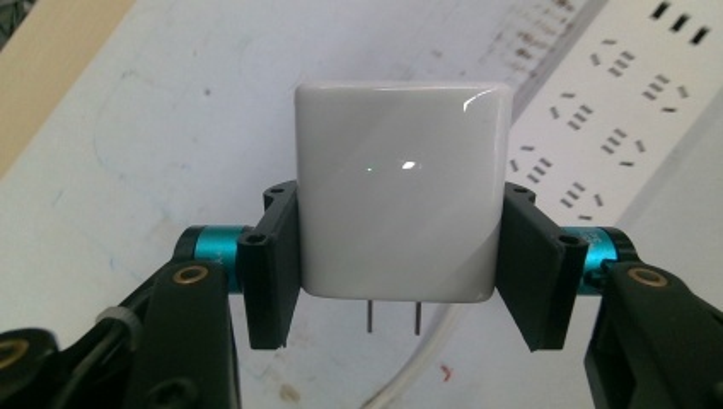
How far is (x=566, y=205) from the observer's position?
0.747 ft

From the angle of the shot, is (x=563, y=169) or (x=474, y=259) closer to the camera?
(x=474, y=259)

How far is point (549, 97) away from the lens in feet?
0.760

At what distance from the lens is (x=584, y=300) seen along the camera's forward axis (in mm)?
247

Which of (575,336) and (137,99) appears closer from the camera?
(575,336)

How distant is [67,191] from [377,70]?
0.257 meters

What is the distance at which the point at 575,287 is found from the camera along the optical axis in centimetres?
7.1

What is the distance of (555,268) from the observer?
7.0 centimetres

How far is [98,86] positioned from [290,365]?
261 mm

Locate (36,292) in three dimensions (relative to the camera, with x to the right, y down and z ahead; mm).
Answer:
(-252, 68, 284)

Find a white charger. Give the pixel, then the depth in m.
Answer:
[398,183], 0.085 m

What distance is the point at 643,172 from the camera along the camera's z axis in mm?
225

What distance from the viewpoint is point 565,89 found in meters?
0.231

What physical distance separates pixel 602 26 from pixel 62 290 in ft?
1.394

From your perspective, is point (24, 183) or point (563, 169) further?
point (24, 183)

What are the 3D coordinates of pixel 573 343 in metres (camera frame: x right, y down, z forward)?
(0.145, 0.095, 0.251)

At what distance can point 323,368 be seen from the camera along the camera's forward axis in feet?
0.867

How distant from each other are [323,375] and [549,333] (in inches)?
8.77
